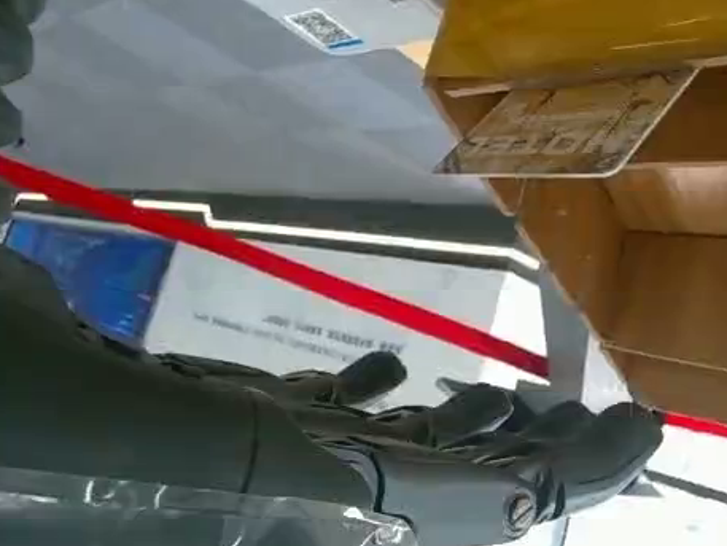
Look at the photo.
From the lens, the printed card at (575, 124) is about 0.5 ft away.
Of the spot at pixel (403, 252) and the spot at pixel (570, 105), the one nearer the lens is the spot at pixel (570, 105).
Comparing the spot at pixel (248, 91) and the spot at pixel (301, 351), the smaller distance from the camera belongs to the spot at pixel (248, 91).
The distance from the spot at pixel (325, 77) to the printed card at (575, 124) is 7.9 ft.
